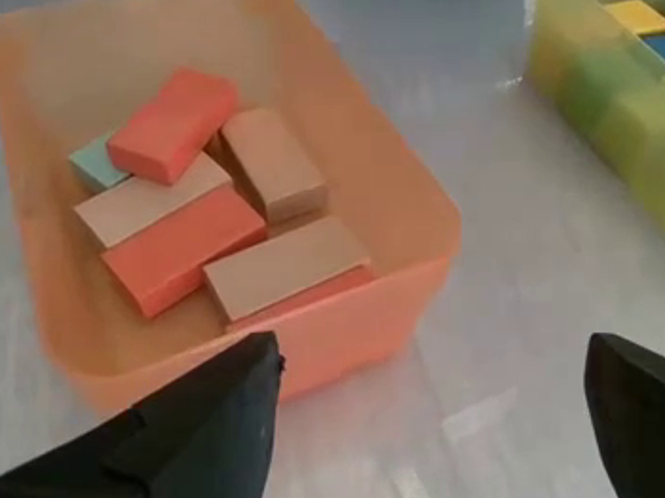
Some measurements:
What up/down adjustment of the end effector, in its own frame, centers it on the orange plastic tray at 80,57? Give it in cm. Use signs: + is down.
-4.6

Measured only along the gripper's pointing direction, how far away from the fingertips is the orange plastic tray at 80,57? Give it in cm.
18.6

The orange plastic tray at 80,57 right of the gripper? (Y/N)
N

